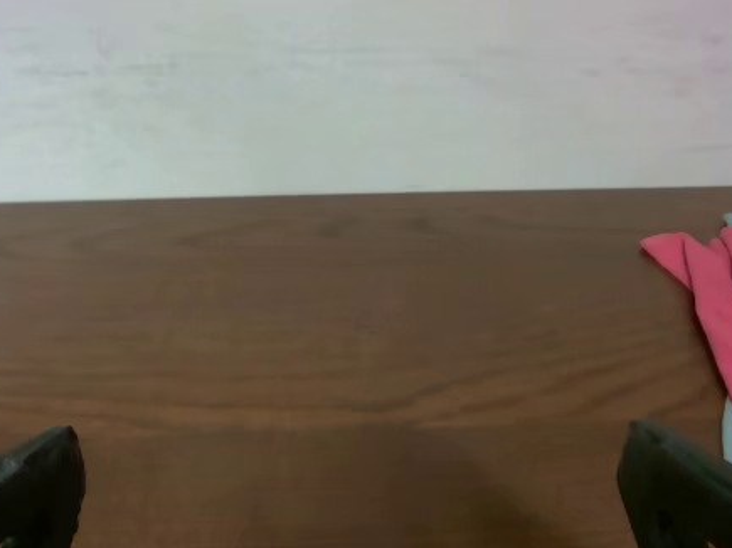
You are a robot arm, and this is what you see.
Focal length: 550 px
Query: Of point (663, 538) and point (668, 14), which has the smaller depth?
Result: point (663, 538)
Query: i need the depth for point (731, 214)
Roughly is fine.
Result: 56 cm
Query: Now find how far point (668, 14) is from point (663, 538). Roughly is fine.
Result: 59 cm
